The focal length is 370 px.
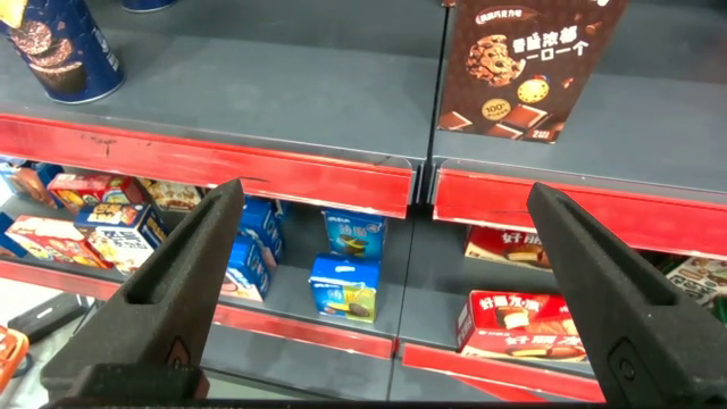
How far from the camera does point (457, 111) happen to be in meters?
0.276

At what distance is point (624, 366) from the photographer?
7.9 centimetres

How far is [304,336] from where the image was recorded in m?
0.674

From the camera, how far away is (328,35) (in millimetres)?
399

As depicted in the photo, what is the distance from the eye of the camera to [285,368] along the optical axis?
87.7 cm

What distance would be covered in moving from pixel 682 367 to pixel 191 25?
19.57 inches

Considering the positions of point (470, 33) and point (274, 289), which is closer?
point (470, 33)

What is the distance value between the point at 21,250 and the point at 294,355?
0.612 metres

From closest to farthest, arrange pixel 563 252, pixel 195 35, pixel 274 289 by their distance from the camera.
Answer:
pixel 563 252, pixel 195 35, pixel 274 289

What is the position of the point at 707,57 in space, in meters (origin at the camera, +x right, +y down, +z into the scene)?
(0.326, -0.138, 0.350)

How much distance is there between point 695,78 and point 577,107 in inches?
4.88

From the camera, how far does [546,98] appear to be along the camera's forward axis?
0.819ft

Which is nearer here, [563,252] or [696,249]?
[563,252]

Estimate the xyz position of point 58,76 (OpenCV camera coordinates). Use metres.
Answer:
(-0.258, -0.107, 0.312)

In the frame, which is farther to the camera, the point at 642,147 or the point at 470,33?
the point at 642,147

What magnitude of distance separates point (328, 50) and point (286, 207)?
47.6 cm

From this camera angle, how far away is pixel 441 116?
0.283 meters

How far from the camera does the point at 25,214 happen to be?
77.6 centimetres

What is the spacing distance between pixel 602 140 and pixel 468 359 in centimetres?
44.7

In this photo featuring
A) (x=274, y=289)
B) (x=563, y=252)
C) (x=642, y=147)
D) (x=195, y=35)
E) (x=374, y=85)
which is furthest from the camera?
(x=274, y=289)

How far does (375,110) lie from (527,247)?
18.51 inches

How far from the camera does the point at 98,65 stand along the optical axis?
0.325 m

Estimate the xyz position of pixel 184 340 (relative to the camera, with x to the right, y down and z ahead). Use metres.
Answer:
(-0.039, 0.030, 0.082)
